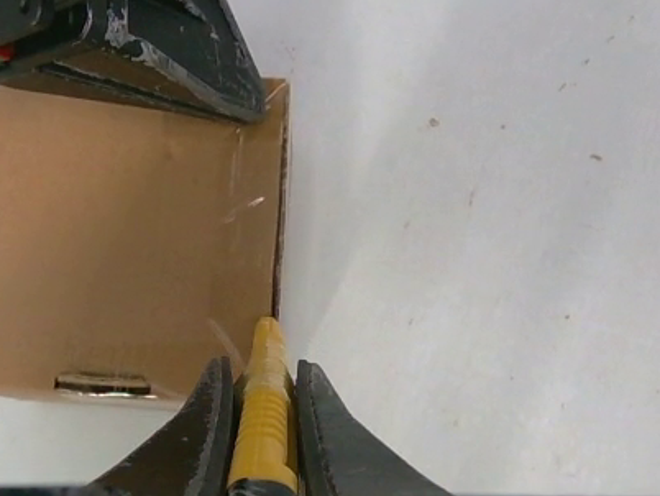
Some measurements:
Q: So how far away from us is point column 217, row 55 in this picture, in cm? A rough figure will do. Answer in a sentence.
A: In camera coordinates, point column 217, row 55 has a depth of 19 centimeters.
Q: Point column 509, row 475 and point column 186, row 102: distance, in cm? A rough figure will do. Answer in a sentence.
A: The segment joining point column 509, row 475 and point column 186, row 102 has a length of 18 centimeters.
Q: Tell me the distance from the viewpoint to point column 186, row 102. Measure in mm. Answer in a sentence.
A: The distance between the lens and point column 186, row 102 is 189 millimeters.
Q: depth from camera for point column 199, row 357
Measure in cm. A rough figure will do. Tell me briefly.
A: Point column 199, row 357 is at a depth of 19 centimeters.
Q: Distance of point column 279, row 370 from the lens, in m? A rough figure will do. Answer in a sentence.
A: In this image, the depth of point column 279, row 370 is roughly 0.14 meters.
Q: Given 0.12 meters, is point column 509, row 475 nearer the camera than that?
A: No
